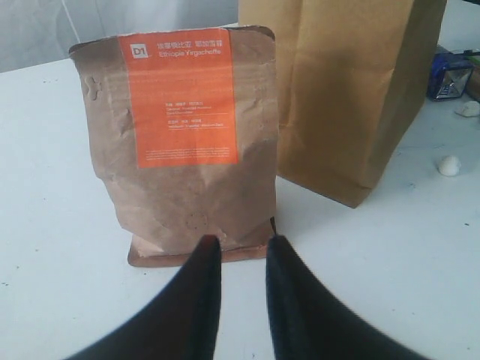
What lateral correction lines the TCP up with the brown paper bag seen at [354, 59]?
Roughly 7.7 cm right for the brown paper bag seen at [354, 59].
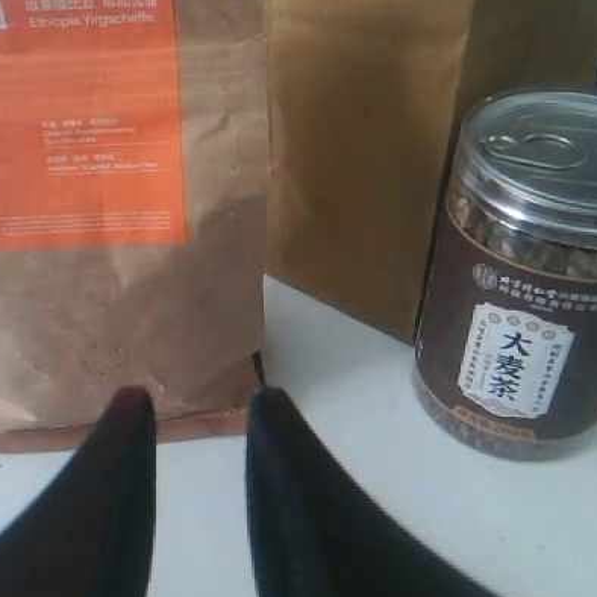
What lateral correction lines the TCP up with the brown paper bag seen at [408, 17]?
Roughly 7.1 cm right for the brown paper bag seen at [408, 17].
